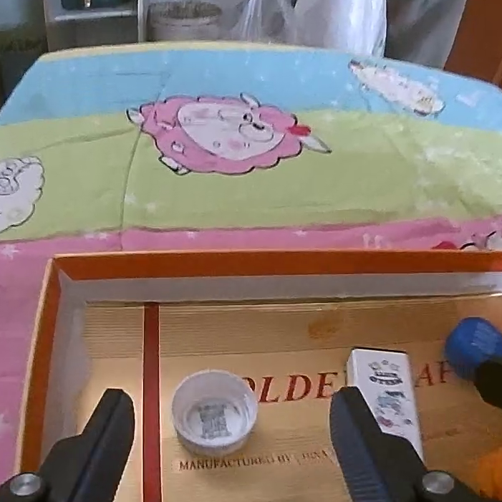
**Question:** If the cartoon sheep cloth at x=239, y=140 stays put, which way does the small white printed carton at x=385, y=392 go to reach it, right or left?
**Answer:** left

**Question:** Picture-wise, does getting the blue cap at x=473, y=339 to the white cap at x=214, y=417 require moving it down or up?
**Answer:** down

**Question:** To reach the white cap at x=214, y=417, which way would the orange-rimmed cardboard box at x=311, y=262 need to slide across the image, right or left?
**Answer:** left

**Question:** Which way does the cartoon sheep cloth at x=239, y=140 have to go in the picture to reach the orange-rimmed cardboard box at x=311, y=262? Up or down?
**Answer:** down

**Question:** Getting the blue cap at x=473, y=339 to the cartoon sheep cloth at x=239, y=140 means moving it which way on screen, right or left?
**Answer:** left

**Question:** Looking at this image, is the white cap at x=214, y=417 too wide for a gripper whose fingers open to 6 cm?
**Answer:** no

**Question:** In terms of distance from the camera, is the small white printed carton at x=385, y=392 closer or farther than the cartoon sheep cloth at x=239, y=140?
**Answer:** closer

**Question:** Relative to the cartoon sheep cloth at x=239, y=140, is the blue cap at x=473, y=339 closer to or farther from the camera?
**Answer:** closer

